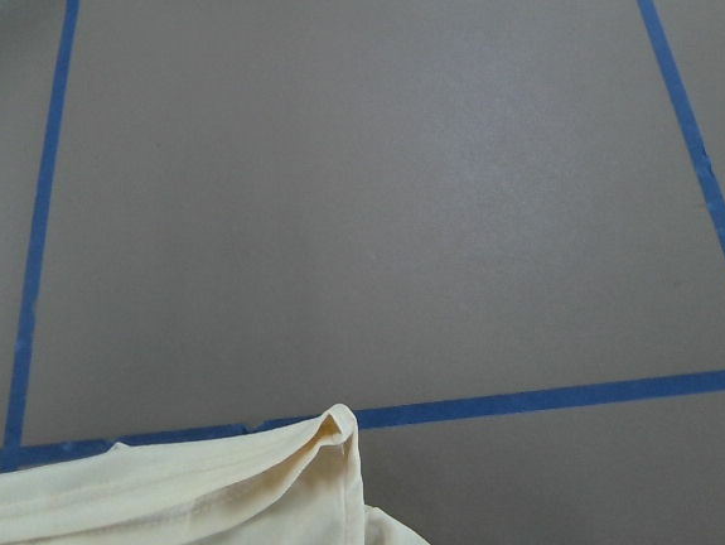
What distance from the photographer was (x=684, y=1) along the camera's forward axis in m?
0.377

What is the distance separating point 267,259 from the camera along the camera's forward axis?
340 millimetres

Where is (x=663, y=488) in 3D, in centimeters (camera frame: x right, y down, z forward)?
(14.2, 10.2, 27.1)

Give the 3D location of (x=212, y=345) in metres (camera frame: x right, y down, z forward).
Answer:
(-0.083, 0.040, 0.324)

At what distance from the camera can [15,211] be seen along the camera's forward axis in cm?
37.3

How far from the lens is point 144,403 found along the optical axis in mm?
316

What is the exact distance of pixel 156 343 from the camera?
328 millimetres

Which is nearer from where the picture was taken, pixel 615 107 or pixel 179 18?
pixel 615 107

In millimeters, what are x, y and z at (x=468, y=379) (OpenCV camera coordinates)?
(55, 55, 301)

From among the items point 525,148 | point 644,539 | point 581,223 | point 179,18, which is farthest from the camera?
point 179,18

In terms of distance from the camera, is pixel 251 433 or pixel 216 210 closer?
pixel 251 433

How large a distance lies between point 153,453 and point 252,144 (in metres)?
0.192

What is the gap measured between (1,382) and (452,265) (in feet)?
0.855

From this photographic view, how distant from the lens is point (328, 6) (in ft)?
1.342

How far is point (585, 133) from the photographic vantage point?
1.141 ft

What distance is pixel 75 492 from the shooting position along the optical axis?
0.295 meters

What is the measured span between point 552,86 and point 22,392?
0.361 metres

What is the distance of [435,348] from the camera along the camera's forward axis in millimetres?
309

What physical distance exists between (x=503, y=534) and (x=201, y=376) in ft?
0.569

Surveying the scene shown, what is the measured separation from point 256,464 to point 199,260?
125 millimetres

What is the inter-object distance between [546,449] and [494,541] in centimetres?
5.0

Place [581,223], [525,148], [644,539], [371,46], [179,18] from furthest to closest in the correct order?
1. [179,18]
2. [371,46]
3. [525,148]
4. [581,223]
5. [644,539]
